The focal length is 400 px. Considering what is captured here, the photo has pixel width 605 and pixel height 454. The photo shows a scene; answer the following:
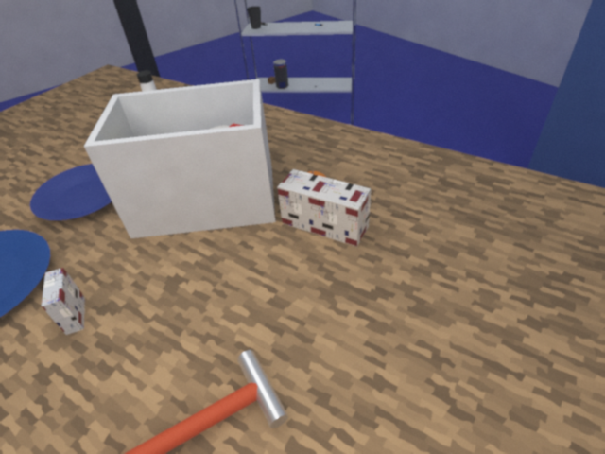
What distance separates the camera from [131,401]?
1.885 feet

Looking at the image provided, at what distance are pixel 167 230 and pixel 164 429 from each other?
1.297ft

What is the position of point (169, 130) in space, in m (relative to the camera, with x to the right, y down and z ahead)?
(-0.290, -0.210, 0.874)

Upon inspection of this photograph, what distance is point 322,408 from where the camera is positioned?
1.804 feet

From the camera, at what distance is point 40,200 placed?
912mm

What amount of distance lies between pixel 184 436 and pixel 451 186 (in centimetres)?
70.0

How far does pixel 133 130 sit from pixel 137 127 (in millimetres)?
13

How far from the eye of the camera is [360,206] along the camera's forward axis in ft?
2.323

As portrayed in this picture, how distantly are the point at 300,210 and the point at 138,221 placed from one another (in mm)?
324

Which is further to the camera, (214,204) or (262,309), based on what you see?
(214,204)

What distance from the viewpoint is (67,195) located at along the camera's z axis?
94.3cm

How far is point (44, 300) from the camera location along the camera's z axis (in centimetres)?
61.5

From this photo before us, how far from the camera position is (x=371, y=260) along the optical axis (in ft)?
2.423

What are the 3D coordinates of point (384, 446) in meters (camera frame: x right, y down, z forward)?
(0.104, 0.280, 0.510)

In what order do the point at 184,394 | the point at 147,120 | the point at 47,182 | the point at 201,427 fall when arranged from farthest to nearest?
the point at 47,182, the point at 147,120, the point at 184,394, the point at 201,427

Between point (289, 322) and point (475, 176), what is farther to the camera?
point (475, 176)

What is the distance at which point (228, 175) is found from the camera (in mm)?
742
